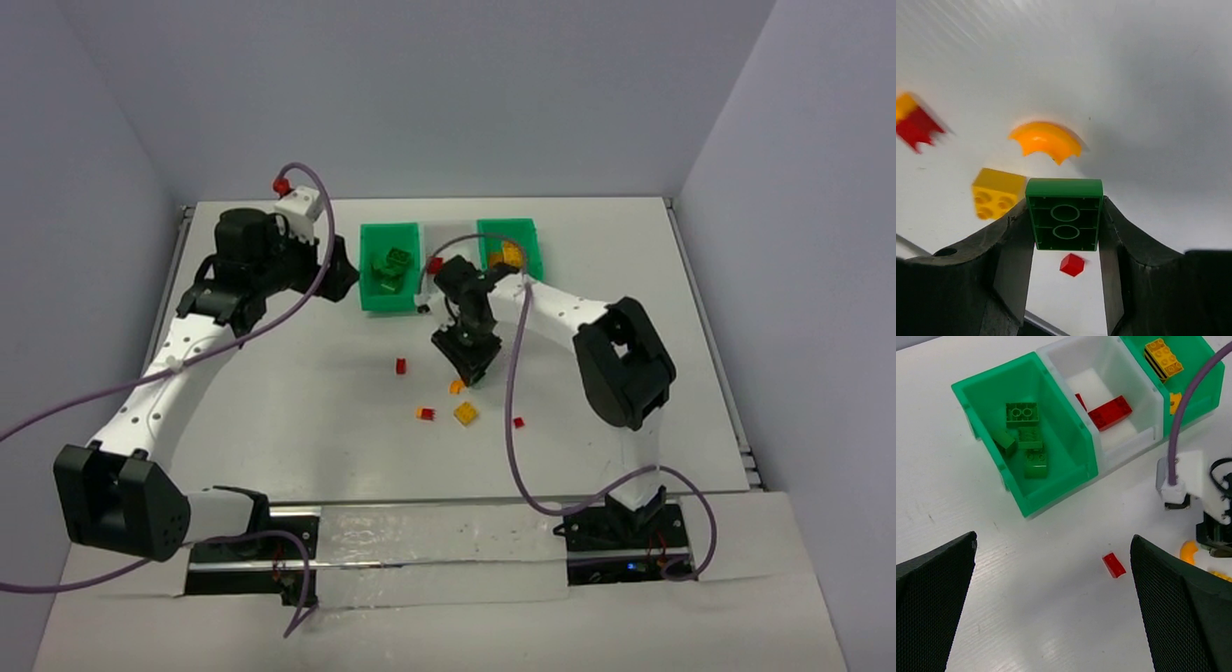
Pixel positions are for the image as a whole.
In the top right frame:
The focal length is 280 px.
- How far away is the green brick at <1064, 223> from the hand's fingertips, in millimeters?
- 19 mm.
